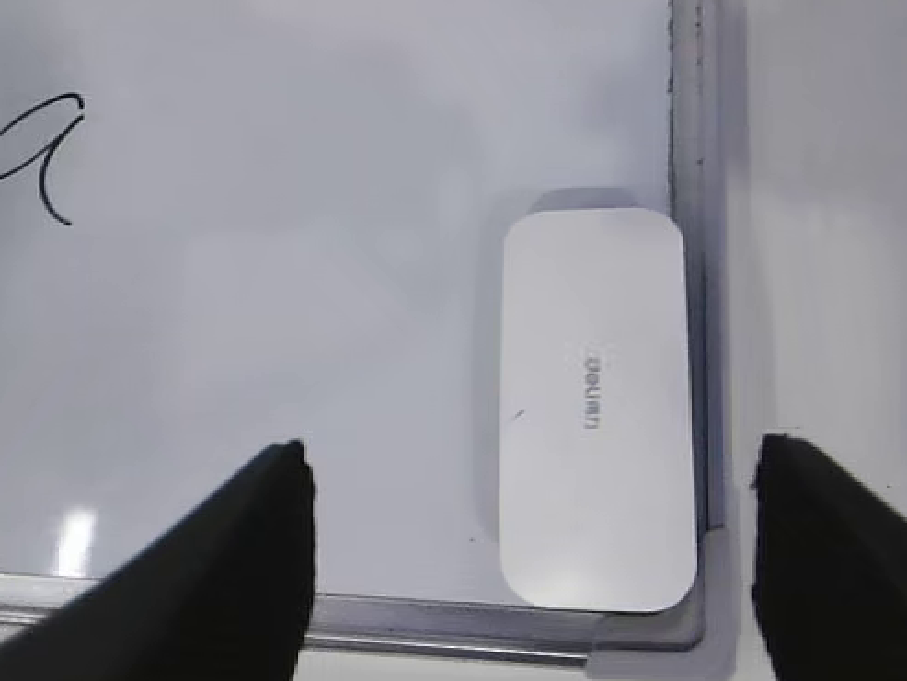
**In the direction the fingers point, how far is the blackboard at pixel (311, 118) ahead of the jaws?**
10.5 in

**Does the end effector need a leftward or rightward shift to align with the eraser at pixel (598, 402)?**
right

**Lateral offset direction of the blackboard at pixel (311, 118) relative to the TCP: left or right?**
left

**How far away along the pointing direction is the eraser at pixel (598, 402) from the gripper fingertips?**
5.8 in

